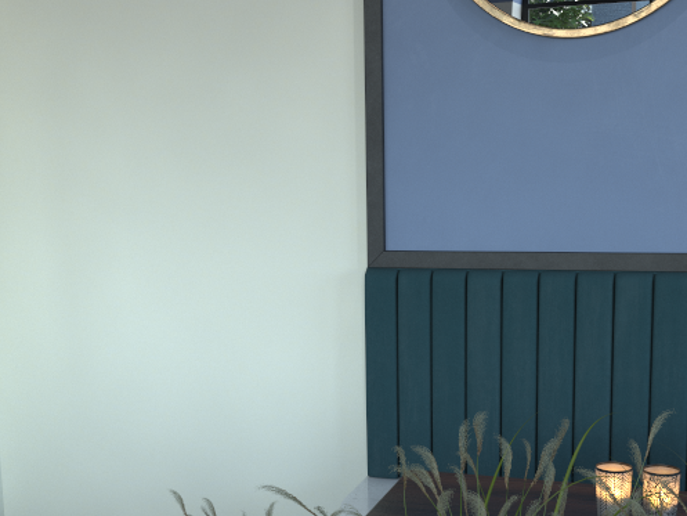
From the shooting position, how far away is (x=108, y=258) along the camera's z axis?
4372mm

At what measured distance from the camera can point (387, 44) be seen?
13.0 ft

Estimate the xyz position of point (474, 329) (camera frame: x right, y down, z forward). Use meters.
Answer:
(0.41, 0.23, 3.91)

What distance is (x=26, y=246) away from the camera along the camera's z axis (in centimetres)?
447

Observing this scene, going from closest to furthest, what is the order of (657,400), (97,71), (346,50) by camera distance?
(657,400) → (346,50) → (97,71)

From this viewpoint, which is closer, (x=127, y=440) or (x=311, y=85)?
(x=311, y=85)

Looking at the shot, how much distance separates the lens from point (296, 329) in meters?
4.18

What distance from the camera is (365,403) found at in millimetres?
4138

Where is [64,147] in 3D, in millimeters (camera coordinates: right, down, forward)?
(-1002, -399, 4373)

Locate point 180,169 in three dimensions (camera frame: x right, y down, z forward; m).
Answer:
(-0.57, -0.31, 4.24)

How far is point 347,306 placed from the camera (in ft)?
13.5

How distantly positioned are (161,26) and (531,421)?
1801 mm

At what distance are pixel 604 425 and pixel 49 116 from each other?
2189 mm

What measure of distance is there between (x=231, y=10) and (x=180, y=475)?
1.64 meters

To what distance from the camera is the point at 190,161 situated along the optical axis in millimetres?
4231

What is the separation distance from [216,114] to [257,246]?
0.47m

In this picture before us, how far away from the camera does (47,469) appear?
4.56m

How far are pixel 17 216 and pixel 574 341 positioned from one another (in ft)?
6.73

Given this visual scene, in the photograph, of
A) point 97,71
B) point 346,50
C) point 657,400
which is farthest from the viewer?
point 97,71

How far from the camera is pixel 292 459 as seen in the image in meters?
4.25

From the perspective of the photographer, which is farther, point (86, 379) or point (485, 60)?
point (86, 379)

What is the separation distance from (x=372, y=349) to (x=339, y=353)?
16 centimetres
